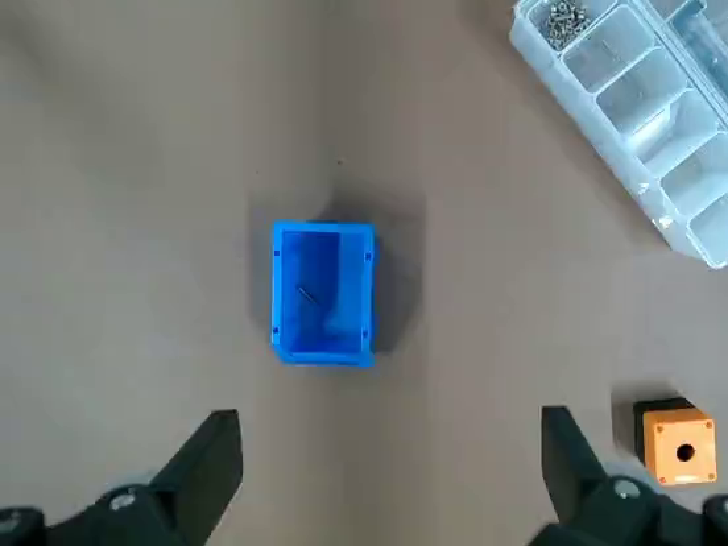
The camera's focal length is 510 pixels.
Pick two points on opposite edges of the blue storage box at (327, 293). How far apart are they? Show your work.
Actual size ≈ 11.4 cm
Endpoints: (271, 292), (373, 295)
Size in the image = √((373 − 271)² + (295 − 292)²) = 102 px
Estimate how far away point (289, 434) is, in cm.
66.5
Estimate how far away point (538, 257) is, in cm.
64.0
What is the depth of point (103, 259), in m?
0.650
